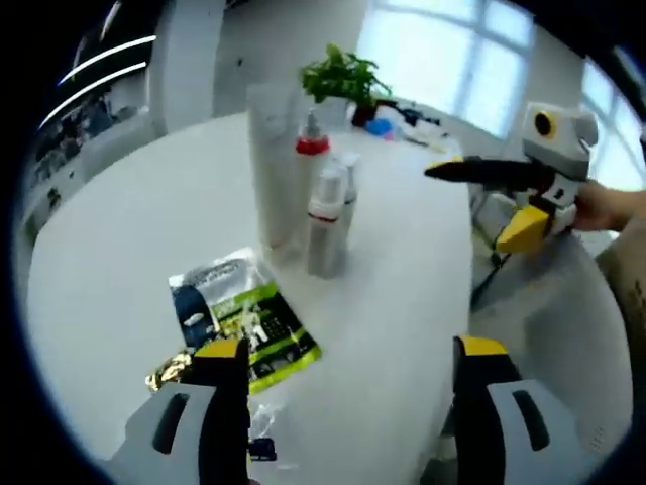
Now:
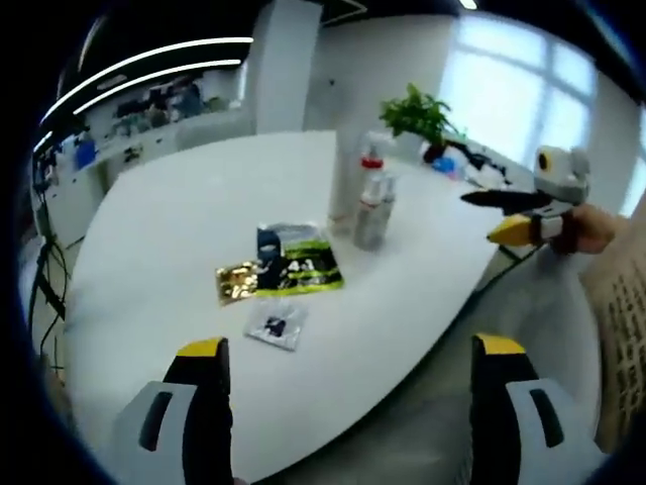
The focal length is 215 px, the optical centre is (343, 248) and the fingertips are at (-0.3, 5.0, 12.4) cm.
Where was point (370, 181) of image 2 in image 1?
[320, 180]
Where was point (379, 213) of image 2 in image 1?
[339, 225]
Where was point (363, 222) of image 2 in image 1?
[321, 244]
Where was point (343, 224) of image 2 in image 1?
[288, 247]
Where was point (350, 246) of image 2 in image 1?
[304, 275]
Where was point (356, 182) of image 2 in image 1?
[298, 187]
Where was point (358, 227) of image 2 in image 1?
[313, 250]
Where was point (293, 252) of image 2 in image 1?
[230, 317]
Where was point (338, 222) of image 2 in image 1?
[279, 248]
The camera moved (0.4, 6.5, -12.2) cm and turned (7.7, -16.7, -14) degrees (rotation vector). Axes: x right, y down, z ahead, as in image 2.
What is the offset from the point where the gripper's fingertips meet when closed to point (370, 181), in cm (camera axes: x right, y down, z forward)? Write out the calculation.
In image 1: (320, 180)
Lens distortion: small
Without the rotation = (320, 180) rotated by (-7.7, 16.7, 14) degrees = (396, 214)
Shift in y = 214 - 181 = 33 px
Pixels from centre = 214 - 248 = -34 px
Depth = (focal length · move down - pixels from centre · move ahead) / shift = (215 · 6.5 - (-34) · (-12.2)) / 33 = (1397.5 - 414.8) / 33 = 982.7 / 33 = 29.8 cm
Right of the camera ≈ 3.9 cm
Down from the camera ≈ -9.7 cm
Offset = (right, down, depth) - fingertips = (3.9, -9.7, 29.8) - (-0.3, 5.0, 12.4) = (4.2, -14.7, 17.4) cm
Between the fingers? no
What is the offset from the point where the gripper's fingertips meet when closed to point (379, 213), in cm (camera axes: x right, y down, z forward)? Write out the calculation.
In image 1: (339, 225)
Lens distortion: small
Without the rotation = (339, 225) rotated by (-7.7, 16.7, 14) degrees = (405, 261)
Shift in y = 261 - 213 = 48 px
Pixels from centre = 261 - 248 = 13 px
Depth = (focal length · move down - pixels from centre · move ahead) / shift = (215 · 6.5 - 13 · (-12.2)) / 48 = (1397.5 - (-158.6)) / 48 = 1556.1 / 48 = 32.4 cm
Right of the camera = (x - centre x) · depth / focal length = (379 - 343) · 32.4 / 215 = 5.4 cm
Down from the camera = (y - centre y) · depth / focal length = (213 - 248) · 32.4 / 215 = -5.3 cm
Offset = (right, down, depth) - fingertips = (5.4, -5.3, 32.4) - (-0.3, 5.0, 12.4) = (5.7, -10.3, 20.0) cm
Between the fingers? no
